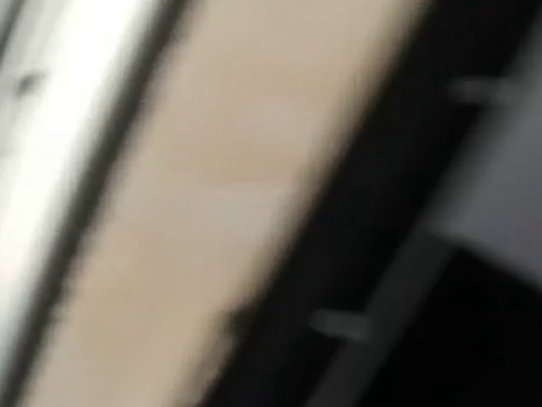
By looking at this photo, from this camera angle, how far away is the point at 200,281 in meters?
0.118

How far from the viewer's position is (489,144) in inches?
3.77

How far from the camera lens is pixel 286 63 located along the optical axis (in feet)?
0.360

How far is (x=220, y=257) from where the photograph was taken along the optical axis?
0.117m

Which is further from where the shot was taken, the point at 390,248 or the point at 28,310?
the point at 28,310

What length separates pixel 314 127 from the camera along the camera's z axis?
11.2 cm

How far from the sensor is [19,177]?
0.378 feet

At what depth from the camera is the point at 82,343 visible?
0.121 m

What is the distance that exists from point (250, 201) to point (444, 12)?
1.38 inches

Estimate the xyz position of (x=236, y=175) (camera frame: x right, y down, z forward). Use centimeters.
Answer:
(-0.4, -0.4, 11.4)

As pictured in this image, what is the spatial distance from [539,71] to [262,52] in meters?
0.034

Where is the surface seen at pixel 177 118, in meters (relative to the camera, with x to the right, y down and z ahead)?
(-0.012, -0.011, 0.112)

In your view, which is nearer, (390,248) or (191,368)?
(390,248)

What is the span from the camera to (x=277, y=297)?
10.9cm

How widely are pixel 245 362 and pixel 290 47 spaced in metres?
0.039

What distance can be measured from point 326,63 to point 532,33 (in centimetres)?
2.7

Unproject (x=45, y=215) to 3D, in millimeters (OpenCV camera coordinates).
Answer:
(-30, 1, 117)

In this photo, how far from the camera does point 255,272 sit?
0.117 metres

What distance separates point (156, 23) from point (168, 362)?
46 millimetres

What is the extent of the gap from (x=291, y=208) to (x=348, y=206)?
0.045ft
